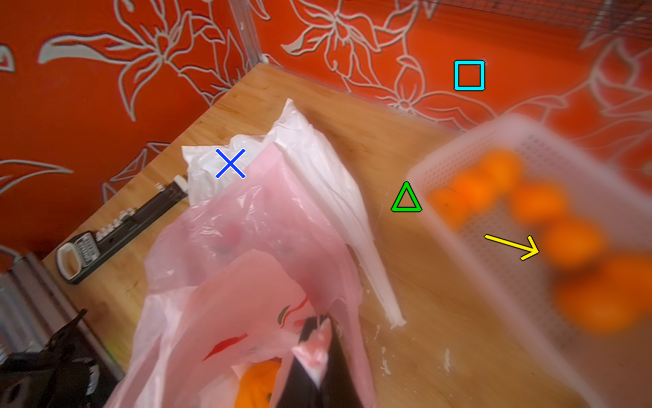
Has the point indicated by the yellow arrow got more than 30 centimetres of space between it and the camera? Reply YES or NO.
YES.

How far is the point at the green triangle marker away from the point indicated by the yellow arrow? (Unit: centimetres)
23.0

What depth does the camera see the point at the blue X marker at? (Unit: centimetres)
46.3

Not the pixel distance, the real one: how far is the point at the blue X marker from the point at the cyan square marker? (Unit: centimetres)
51.9

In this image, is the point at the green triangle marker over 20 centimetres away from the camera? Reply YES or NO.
YES.

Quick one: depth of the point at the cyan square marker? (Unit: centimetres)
46.8

